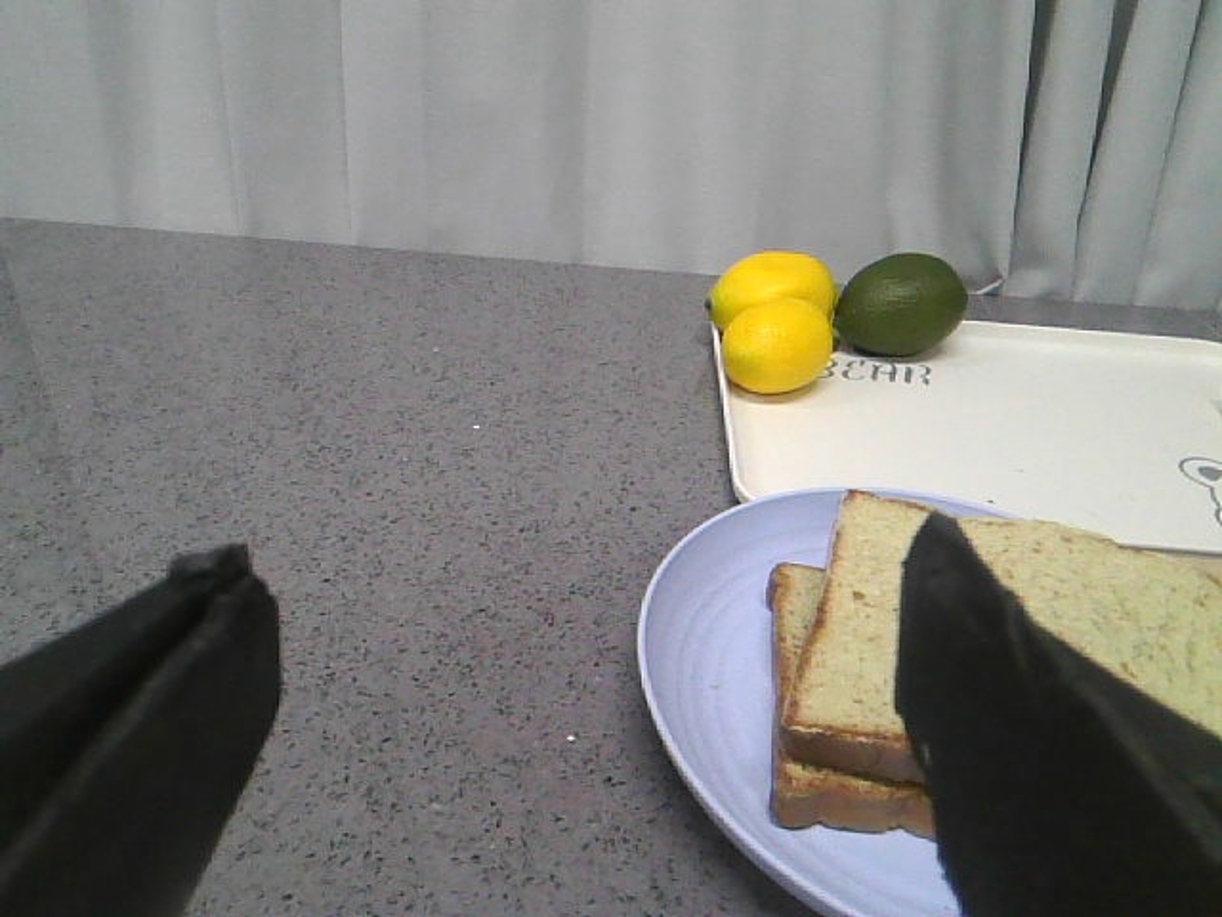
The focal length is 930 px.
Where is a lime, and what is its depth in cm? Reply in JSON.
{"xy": [902, 304], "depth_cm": 60.0}
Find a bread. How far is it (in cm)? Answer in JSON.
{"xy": [812, 793], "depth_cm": 29.2}
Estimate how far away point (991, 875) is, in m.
0.085
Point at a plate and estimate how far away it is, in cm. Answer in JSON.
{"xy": [707, 619], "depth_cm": 37.6}
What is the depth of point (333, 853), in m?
0.286
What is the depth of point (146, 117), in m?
0.712
